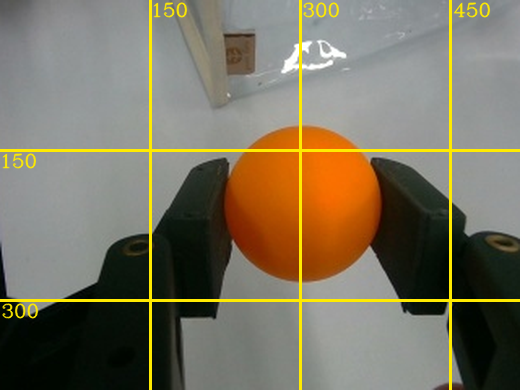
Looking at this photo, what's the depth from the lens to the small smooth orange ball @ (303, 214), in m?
0.086 meters
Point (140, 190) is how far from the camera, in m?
0.236 meters
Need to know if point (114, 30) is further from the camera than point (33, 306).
yes
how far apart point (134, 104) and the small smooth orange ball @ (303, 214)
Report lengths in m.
0.202 meters
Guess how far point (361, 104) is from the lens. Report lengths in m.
0.234 meters
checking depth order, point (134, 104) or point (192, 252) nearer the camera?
point (192, 252)
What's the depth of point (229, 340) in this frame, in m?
0.211 meters
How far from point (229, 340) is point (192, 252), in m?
0.152 meters
